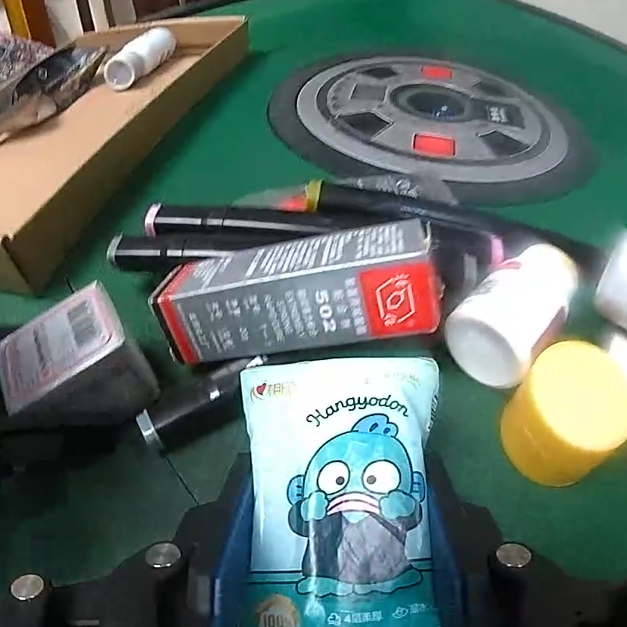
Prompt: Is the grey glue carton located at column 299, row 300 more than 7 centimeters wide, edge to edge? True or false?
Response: False

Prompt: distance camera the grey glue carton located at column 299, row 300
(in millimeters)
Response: 127 millimeters

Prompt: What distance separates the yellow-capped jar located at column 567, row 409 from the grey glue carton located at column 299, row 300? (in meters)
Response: 0.08 meters

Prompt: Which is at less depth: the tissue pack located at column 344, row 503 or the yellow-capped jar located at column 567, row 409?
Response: The tissue pack

